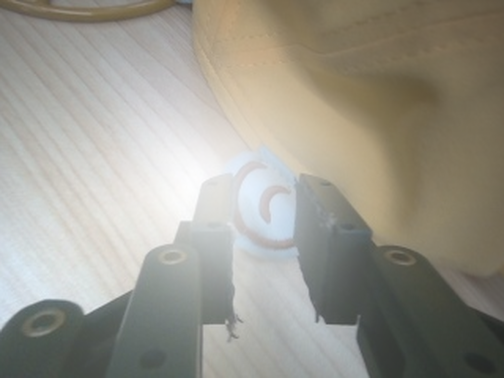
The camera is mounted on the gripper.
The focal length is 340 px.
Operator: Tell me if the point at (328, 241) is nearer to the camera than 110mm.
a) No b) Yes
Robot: b)
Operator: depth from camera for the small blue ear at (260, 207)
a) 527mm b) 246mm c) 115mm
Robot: c)
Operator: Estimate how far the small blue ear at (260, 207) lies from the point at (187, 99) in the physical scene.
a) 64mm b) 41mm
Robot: a)
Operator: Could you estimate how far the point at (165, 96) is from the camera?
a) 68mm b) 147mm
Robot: b)
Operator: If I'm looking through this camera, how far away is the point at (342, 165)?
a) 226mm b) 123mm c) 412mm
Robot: b)
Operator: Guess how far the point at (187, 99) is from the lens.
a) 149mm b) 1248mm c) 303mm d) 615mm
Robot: a)
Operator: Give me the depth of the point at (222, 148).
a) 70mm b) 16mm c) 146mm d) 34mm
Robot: c)
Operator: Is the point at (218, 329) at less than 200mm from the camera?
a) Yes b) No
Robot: a)
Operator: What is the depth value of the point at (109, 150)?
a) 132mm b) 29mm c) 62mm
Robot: a)
